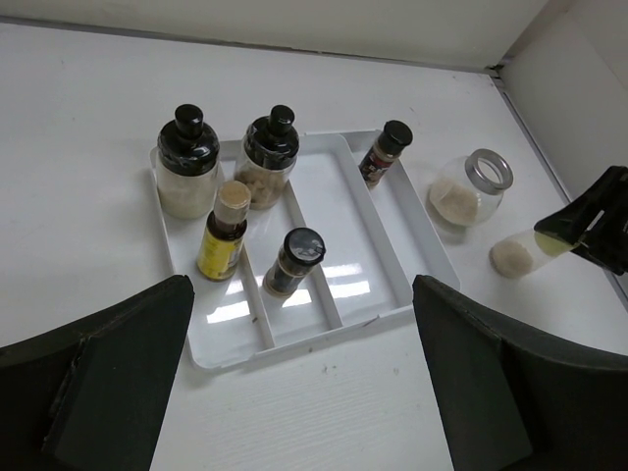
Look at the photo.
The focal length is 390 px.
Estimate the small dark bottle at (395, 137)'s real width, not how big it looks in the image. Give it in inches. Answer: Around 1.4 in.
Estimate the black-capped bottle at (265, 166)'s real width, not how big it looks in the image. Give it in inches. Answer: Around 2.2 in.
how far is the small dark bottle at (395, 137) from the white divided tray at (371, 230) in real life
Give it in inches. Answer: Around 4.9 in.
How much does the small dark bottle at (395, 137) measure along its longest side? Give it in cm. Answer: Around 9.2 cm.
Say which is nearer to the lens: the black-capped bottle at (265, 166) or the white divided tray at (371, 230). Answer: The black-capped bottle.
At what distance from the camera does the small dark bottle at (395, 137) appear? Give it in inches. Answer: Around 18.8 in.
